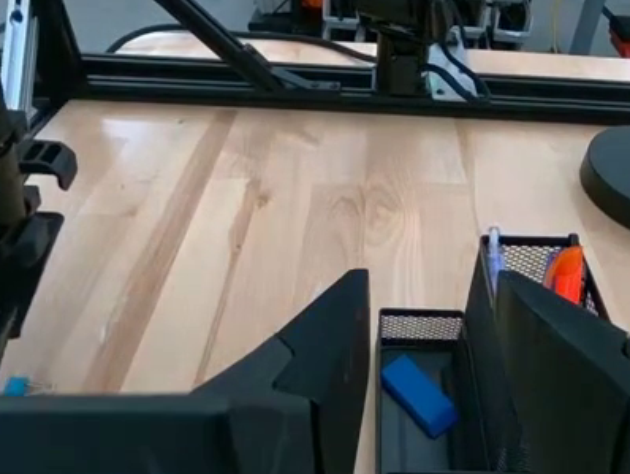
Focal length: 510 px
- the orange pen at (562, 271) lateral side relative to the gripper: right
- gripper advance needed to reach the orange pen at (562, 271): 11.9 cm
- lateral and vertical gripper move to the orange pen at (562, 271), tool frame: 7.5 cm to the right, 6.0 cm down
